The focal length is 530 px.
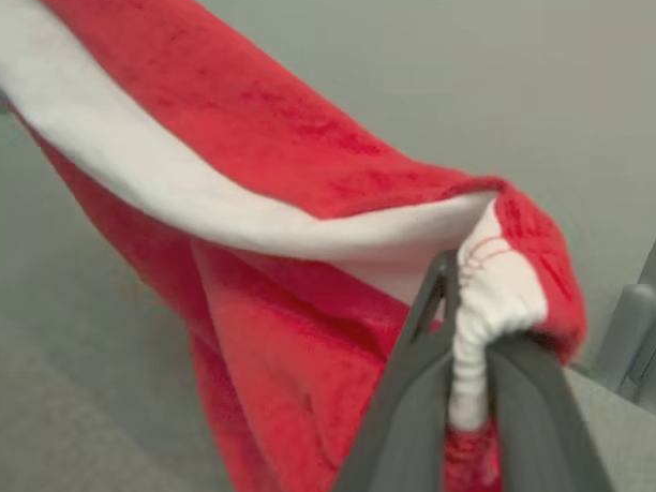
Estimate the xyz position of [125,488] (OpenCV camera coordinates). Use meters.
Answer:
(-0.084, 0.103, 0.251)

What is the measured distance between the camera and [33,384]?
0.31m

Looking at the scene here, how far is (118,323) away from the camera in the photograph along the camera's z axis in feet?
1.15

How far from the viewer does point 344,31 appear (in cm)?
52.6

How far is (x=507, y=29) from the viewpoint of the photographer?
0.42 metres

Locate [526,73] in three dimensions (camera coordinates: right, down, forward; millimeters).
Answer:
(169, -149, 427)

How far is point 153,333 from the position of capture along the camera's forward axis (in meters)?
0.34

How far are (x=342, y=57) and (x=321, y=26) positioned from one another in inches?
1.47

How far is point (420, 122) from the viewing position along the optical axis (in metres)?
0.52

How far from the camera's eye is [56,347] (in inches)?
13.20

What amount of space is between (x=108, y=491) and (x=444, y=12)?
1.343 feet

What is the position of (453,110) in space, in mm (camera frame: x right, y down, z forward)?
(117, -127, 484)

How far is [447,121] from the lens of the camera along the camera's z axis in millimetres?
494

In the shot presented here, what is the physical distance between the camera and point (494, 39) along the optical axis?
1.403 feet
